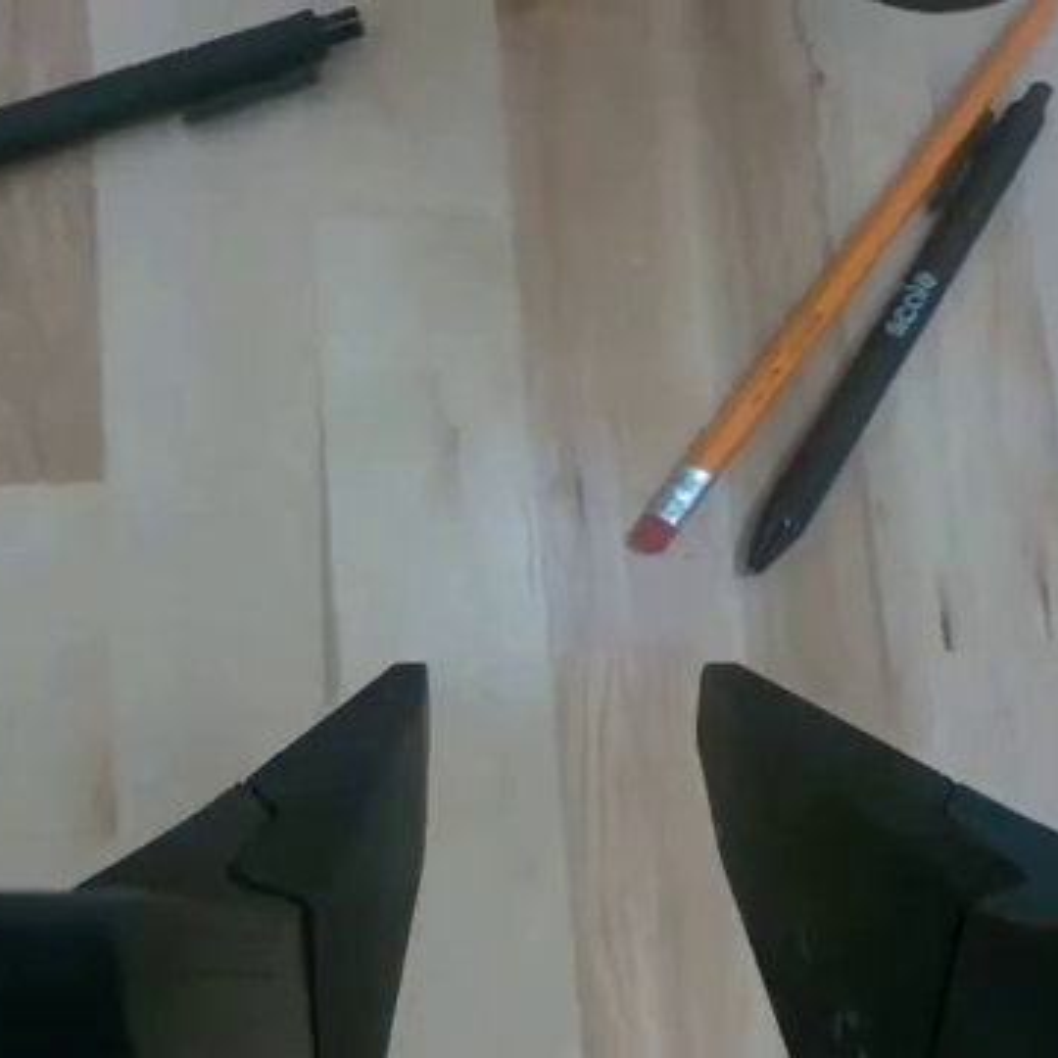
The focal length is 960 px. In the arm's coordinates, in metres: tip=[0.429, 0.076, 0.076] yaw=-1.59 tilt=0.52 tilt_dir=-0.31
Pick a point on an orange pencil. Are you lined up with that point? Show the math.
Orange pencil: pixel (847, 280)
Spot straight below the gripper: (460, 684)
Error right in the image ≈ 0.088 m
Error up in the image ≈ 0.092 m
Image right, in the arm's axes = (cos(yaw), sin(yaw)) = (cos(-1.59), sin(-1.59)) = (-0.019, -1.000)
Image up, in the arm's axes = (-sin(yaw), cos(yaw)) = (1.000, -0.019)
Move = error right · image right + error up · image up = 0.088 · (-0.019, -1.000) + 0.092 · (1.000, -0.019) = (0.090, -0.090) m
New position = tip + move = (0.429, 0.076) + (0.090, -0.090) = (0.519, -0.014) m
Length of the move = √(0.090² + (-0.090)²) = 0.127 m
Lined up (within 0.02 m)? 0.127 ≥ 0.02, so no
